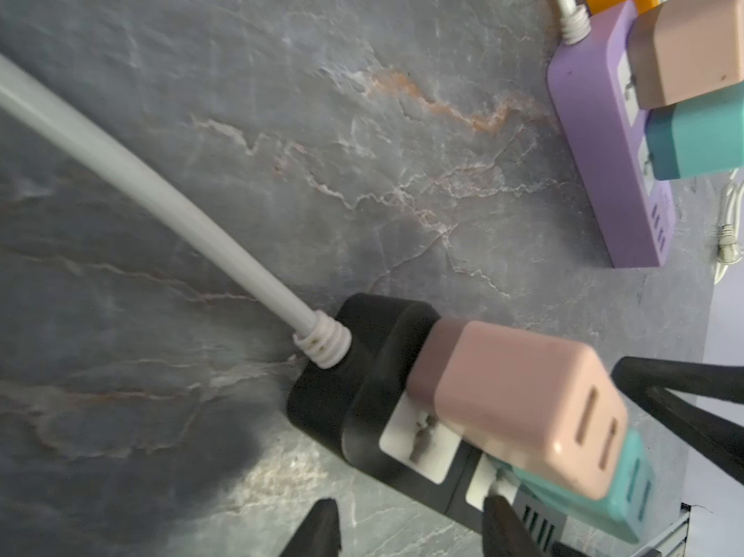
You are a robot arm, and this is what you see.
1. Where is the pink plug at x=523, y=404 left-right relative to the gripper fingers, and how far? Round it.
1 inch to the right
